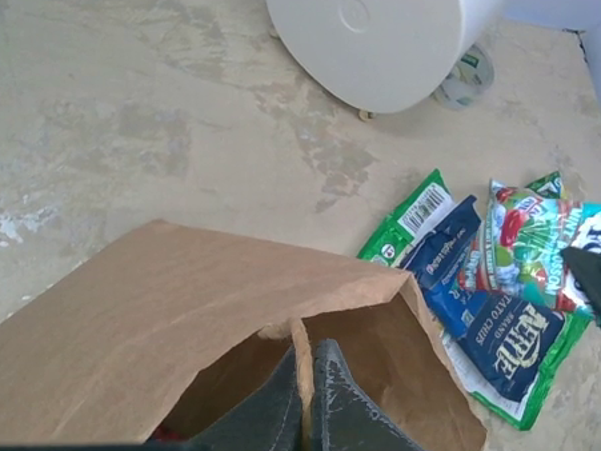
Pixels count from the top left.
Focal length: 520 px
1. Estimate the distance from the camera to the spot at pixel x=161, y=200. [mm]
It's about 544 millimeters away.
2. What distance is the spot at pixel x=81, y=136 from the camera at? [mm]
538 millimeters or so.
3. Is the spot at pixel x=473, y=74 or is the spot at pixel x=276, y=84 the farther one from the camera?
That's the spot at pixel x=473, y=74.
4. Which of the spot at pixel x=221, y=142 and the spot at pixel x=20, y=235 is at the front, depth-wise?
Closer: the spot at pixel x=20, y=235
5. Given 280 millimeters, is the spot at pixel x=320, y=130 nearer the camera than that? True or false?
false
6. What's the straight distance from the spot at pixel x=320, y=130 over to the spot at pixel x=81, y=136? [mm]
It comes to 265 millimeters.
7. Tell me the distance between the spot at pixel x=276, y=84 and the spot at pixel x=221, y=142. [mm]
About 110 millimeters.
8. Find the real distance, not the image one, between the spot at pixel x=20, y=235 and the spot at pixel x=161, y=200. [mm]
That's roughly 130 millimeters.
